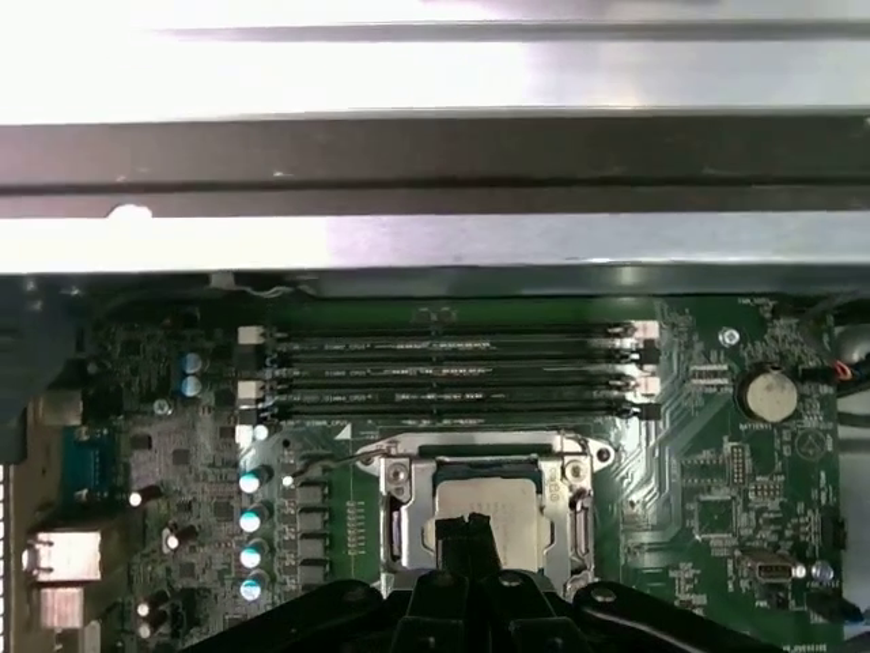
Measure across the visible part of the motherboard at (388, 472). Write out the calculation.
True size: about 30.5 cm
Endpoints: (61, 473), (837, 472)
Apparent size = sqrt((837 - 61)^2 + (473 - 472)^2) = 776 px
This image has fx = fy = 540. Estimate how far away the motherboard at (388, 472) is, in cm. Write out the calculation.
Depth = focal length * true size / apparent size = 540 * 30.5 / 776 = 21.2 cm
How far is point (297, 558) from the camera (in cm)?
21.2
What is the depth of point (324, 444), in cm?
21.5
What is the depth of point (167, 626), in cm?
20.9
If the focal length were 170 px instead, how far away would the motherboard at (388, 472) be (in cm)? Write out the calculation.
Depth = focal length * true size / apparent size = 170 * 30.5 / 776 = 6.7 cm
